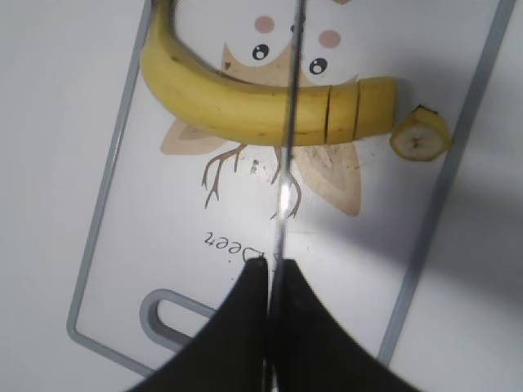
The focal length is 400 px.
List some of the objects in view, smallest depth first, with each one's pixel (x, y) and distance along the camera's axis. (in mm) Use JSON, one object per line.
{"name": "banana slice", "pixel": [424, 135], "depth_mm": 210}
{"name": "yellow banana", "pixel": [213, 103], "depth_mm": 224}
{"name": "white cutting board", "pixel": [158, 232], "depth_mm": 274}

